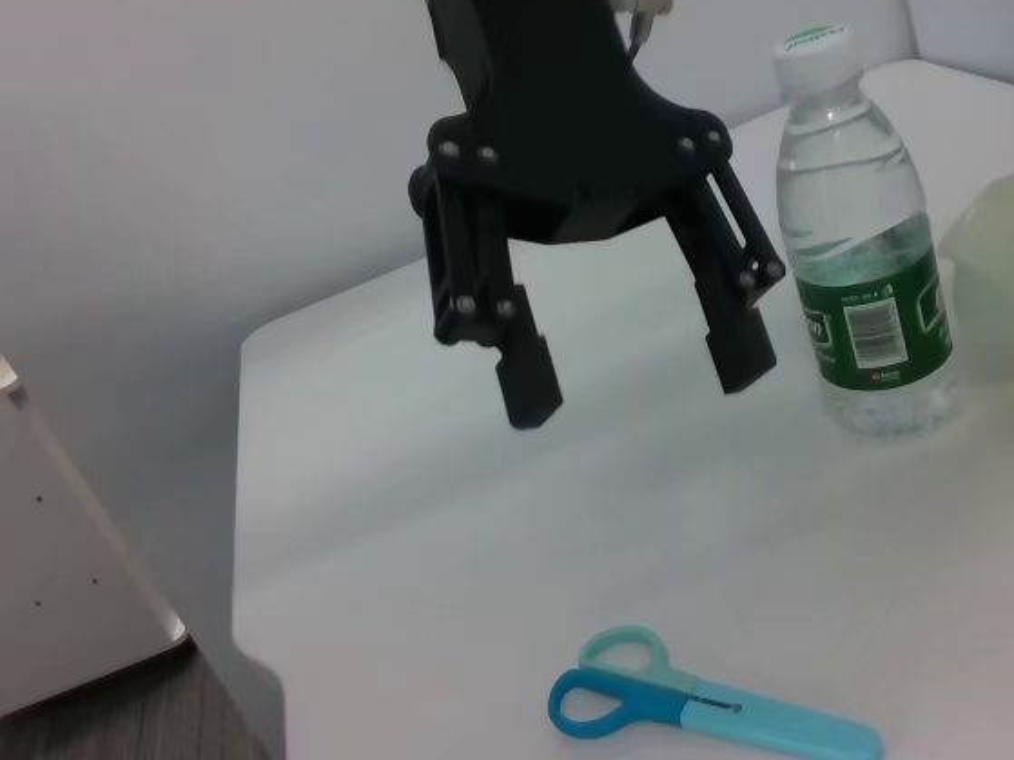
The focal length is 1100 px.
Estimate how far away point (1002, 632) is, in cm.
38.2
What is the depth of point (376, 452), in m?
0.631
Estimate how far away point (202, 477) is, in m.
0.937
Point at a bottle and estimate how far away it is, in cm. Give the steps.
Location: (862, 253)
Opposite edges: (806, 31), (907, 432)
Size in the image = sqrt((907 - 806)^2 + (432 - 31)^2) = 414 px
Physical size ≈ 17.9 cm
Depth = focal length * physical size / size in the image = 1100 * 17.9 / 414 = 47.6 cm
